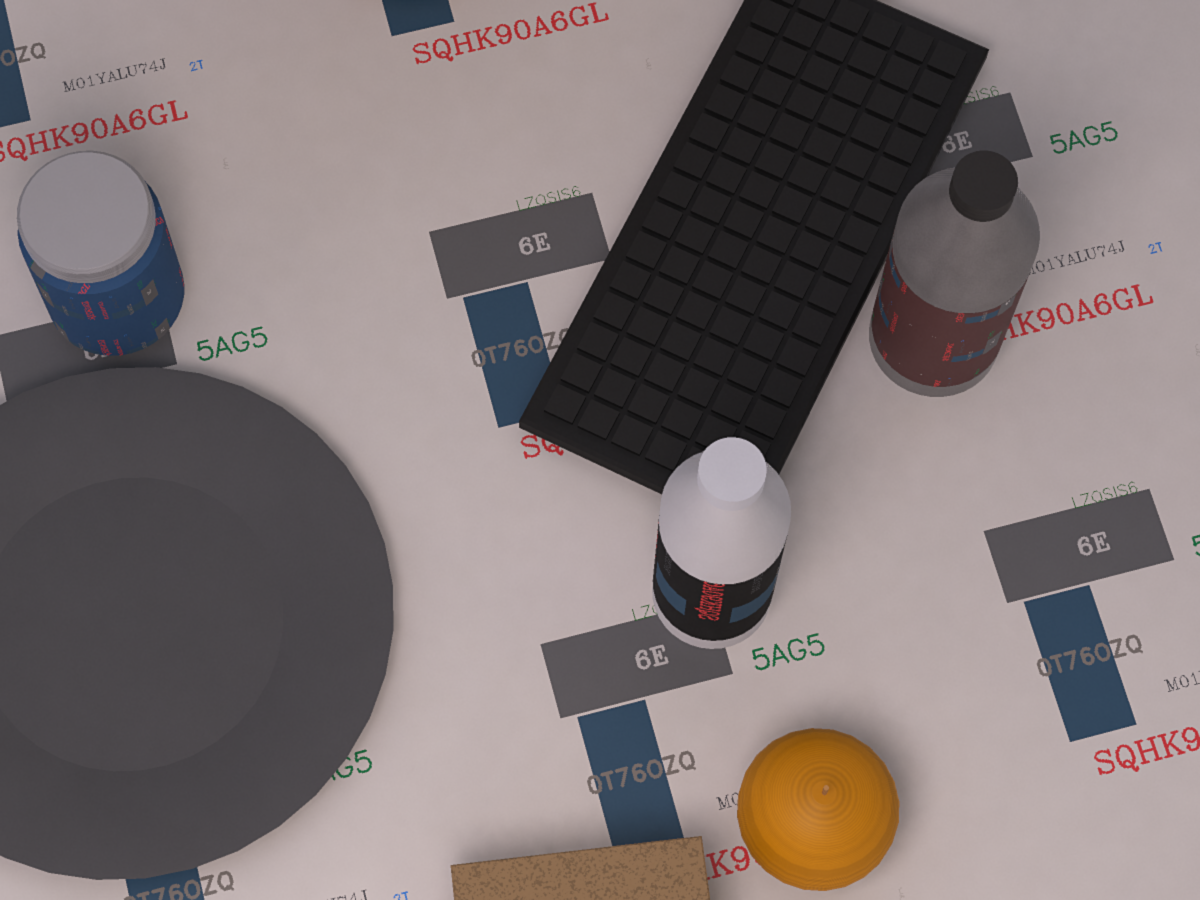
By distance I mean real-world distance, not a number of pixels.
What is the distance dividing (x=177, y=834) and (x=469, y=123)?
1.343ft

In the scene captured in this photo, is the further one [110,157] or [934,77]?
[934,77]

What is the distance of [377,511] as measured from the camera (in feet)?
4.713

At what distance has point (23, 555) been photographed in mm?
1422

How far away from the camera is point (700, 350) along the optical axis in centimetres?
145.0

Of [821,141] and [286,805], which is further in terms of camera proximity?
[821,141]

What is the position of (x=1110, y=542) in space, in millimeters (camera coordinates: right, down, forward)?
(259, 47, 1436)

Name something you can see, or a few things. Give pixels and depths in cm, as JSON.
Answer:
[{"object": "jar", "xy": [100, 253], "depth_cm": 136.5}, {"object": "bottle", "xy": [953, 276], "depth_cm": 132.9}]

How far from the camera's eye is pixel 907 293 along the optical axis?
1.364 m

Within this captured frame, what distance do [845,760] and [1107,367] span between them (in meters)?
0.277

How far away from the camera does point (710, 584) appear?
131.2 cm

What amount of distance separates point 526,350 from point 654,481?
101mm

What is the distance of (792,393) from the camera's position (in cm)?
144.2

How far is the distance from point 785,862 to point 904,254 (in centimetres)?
29.2

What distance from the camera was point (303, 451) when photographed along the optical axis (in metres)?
1.432

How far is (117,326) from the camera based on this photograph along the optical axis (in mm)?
1422

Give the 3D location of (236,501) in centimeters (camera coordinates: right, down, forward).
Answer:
(-18.4, 2.6, 143.2)
